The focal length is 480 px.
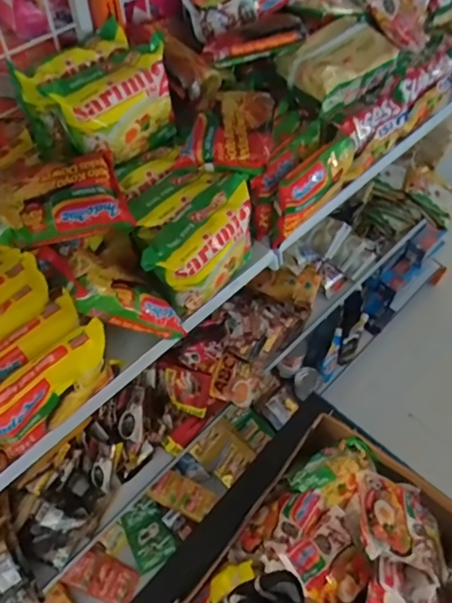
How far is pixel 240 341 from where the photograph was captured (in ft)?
2.98

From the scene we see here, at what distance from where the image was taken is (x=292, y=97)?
2.031ft

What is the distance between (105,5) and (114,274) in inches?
12.60

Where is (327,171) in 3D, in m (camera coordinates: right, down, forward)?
(0.121, -0.154, 0.566)

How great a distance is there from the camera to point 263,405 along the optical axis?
1260 mm

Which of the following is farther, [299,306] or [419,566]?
[299,306]

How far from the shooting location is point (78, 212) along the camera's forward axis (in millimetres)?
472

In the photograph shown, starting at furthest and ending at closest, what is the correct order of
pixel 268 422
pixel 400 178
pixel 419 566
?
1. pixel 268 422
2. pixel 400 178
3. pixel 419 566

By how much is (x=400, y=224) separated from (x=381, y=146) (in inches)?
19.38

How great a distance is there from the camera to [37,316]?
1.445 ft

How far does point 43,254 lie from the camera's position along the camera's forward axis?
48.2 cm

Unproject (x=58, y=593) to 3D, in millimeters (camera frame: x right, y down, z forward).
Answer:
(-359, 627, 1027)

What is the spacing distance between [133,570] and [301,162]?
96.7 centimetres

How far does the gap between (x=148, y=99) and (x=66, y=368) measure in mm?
313

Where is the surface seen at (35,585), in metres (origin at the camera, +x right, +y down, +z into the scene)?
(-0.280, 0.417, 0.701)

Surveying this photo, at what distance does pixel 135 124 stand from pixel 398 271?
1141 millimetres

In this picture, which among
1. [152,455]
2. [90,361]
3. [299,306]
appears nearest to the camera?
[90,361]

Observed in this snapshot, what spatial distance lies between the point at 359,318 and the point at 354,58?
2.557ft

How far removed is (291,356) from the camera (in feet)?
4.08

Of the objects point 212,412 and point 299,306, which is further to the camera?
point 299,306

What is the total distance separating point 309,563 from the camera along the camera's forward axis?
0.63 m

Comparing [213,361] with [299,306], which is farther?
[299,306]

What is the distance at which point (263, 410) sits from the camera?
1258mm
